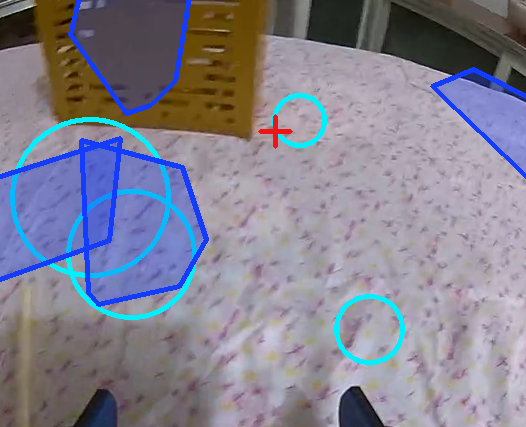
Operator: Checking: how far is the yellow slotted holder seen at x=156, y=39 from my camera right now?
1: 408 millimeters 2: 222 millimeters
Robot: 2
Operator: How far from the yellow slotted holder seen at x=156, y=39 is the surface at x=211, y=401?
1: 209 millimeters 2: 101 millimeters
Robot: 1
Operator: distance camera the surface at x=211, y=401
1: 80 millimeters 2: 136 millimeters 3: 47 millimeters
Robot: 2
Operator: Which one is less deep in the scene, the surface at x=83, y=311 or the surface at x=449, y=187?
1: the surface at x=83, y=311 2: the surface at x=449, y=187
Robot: 1
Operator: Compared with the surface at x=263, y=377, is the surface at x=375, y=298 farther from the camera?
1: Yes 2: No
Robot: 1
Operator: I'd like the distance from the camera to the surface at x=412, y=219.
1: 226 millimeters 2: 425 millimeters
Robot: 1
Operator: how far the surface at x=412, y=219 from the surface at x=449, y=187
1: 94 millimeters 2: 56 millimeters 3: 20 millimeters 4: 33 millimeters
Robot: 2
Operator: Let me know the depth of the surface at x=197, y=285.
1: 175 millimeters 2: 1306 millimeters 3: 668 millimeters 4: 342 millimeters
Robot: 1
